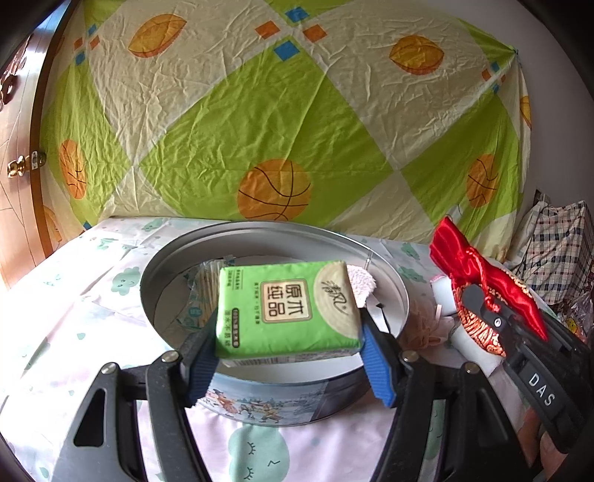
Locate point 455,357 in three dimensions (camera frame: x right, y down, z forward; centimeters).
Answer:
(19.7, 12.5, 19.6)

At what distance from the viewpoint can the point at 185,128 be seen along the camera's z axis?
14.14 inches

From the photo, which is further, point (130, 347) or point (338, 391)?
point (130, 347)

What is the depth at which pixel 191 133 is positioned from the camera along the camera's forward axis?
1.202 ft

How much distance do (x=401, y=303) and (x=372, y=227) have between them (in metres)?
0.33

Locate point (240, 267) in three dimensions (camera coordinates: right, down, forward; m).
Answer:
(-0.026, 0.007, 0.115)

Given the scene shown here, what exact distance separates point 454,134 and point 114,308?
708 millimetres

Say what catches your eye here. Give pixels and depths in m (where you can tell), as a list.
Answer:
- wooden door [18, 167]
- cotton swab packet [198, 296]: 0.210 m
- round metal tin [178, 255]: 0.257 m
- patterned sheet [278, 111]: 0.356 m
- green tissue pack [286, 309]: 0.099 m

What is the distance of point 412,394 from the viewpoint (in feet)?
0.17

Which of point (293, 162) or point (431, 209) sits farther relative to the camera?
point (431, 209)

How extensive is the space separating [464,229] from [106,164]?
3.075ft

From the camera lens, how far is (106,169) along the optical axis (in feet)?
1.23

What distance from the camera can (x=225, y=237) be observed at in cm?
31.8

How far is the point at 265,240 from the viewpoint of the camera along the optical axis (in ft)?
1.15

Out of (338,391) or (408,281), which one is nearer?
(338,391)

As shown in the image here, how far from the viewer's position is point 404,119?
1.193 ft

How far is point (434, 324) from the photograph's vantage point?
0.663ft

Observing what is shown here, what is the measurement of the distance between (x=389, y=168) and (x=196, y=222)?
1.427ft
